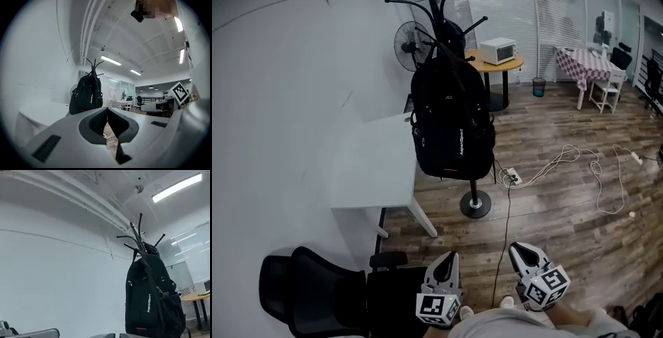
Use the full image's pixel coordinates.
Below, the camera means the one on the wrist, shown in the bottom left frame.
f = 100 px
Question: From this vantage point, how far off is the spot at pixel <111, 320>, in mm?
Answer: 1322 mm.

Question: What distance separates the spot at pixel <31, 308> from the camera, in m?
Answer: About 0.817 m from the camera.

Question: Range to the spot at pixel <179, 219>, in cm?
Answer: Looks like 271.0 cm.

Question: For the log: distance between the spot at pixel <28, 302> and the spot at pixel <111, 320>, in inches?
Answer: approx 45.1 in

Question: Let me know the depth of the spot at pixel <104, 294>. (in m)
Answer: Roughly 1.542 m.

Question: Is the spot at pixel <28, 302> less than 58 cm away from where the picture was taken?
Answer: No

